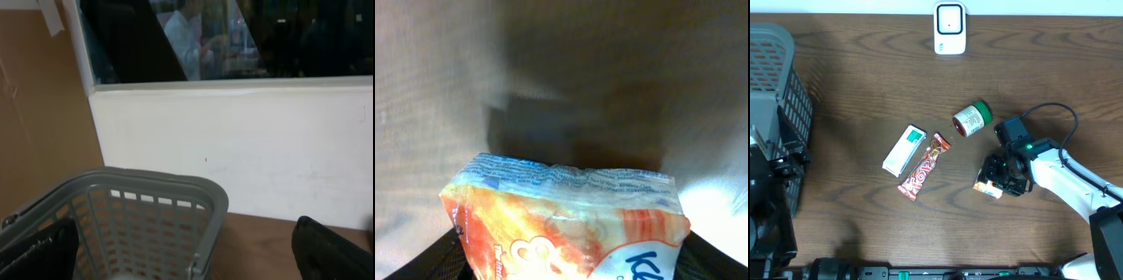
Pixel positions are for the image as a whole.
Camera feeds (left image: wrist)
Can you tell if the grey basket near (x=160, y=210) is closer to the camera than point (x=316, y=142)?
yes
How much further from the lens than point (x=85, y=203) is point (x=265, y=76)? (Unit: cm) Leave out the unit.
17.7
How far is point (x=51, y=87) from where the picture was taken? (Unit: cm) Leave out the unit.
60.4
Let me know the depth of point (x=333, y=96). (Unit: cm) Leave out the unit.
54.2
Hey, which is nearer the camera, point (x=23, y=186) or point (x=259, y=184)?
point (x=23, y=186)
